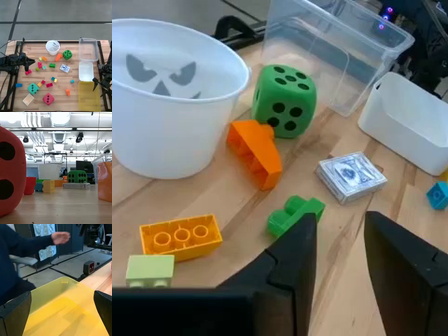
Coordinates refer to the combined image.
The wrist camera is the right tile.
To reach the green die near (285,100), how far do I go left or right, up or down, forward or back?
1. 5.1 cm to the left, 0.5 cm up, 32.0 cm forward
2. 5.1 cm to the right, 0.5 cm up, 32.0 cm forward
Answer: 1.
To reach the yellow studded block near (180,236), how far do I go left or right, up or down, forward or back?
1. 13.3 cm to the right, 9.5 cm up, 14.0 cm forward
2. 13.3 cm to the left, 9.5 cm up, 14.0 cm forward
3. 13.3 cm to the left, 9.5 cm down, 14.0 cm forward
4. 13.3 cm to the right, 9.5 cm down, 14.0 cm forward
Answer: 3.
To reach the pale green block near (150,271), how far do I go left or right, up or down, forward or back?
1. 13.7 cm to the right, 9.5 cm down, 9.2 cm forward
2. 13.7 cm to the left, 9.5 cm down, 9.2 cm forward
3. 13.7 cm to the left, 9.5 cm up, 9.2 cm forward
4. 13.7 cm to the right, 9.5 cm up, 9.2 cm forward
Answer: 2.
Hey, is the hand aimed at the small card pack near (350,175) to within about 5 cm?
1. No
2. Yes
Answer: 1.
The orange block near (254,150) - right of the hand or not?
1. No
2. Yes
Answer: 1.
